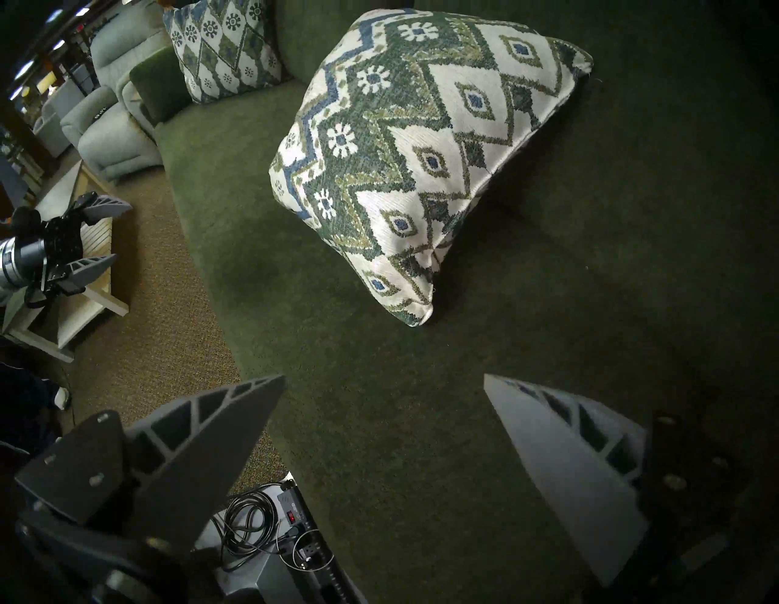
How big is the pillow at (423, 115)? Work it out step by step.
Physical size ≈ 34.1 cm
Endpoints: (336, 250), (486, 20)
Size in the image = √((486 − 336)² + (250 − 20)²) = 275 px
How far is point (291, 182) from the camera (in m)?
0.444
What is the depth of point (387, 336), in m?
0.443
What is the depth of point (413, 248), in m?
0.371
